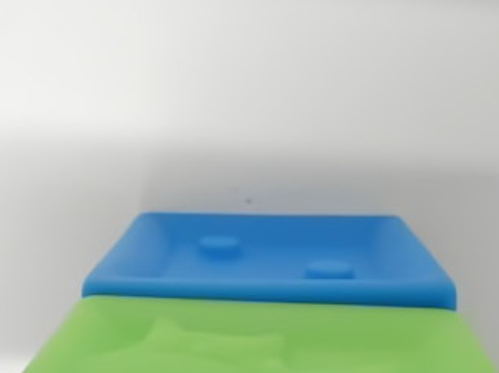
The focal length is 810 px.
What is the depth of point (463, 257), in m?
0.164
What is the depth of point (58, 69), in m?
0.154
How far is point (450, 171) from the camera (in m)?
0.159
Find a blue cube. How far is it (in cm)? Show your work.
Position in the image: (251, 257)
Edges: (110, 251), (437, 263)
Apparent span = √((437 − 110)² + (263 − 251)²) = 327 px
True span ≈ 5.2 cm
Distance = focal length × true span ÷ apparent span = 810 × 5.2 ÷ 327 = 12.9 cm
